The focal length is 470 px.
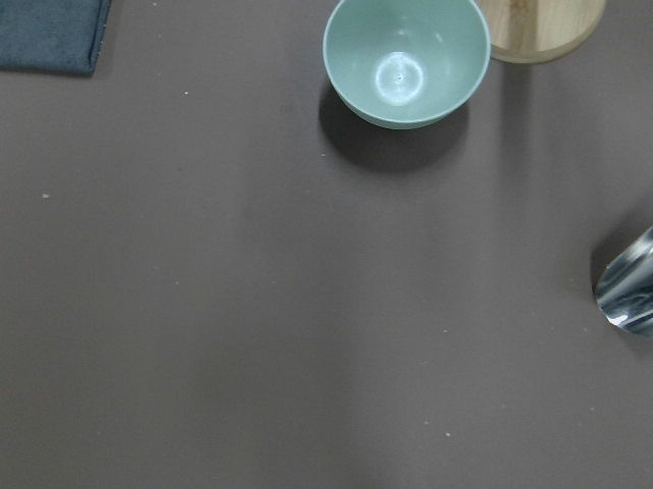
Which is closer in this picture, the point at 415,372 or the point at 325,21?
the point at 415,372

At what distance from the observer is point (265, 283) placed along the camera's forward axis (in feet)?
1.35

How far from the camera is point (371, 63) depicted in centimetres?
42.4

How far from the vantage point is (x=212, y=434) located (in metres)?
0.39

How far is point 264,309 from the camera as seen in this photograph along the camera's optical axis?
40.7cm

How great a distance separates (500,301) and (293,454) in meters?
0.21

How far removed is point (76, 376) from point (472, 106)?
0.42 meters

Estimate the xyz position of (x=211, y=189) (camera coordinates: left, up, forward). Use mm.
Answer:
(105, 48, 428)

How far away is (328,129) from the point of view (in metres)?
0.43

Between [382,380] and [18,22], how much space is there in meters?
0.48

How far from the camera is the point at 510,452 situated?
0.38m

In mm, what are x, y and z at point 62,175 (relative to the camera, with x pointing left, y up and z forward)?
(247, 63, 440)

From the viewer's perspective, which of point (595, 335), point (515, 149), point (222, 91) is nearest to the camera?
point (595, 335)

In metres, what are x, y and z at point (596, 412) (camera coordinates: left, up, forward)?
(-0.215, -0.136, 0.377)

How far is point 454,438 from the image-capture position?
1.250 ft

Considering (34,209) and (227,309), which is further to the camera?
(34,209)

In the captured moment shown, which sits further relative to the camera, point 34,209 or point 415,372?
point 34,209

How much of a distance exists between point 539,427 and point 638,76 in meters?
0.32

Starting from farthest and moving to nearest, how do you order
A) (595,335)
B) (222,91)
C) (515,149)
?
(222,91)
(515,149)
(595,335)

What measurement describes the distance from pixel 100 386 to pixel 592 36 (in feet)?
1.76

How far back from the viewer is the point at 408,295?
1.317ft

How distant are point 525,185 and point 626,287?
113 mm

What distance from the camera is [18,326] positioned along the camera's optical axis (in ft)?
1.37
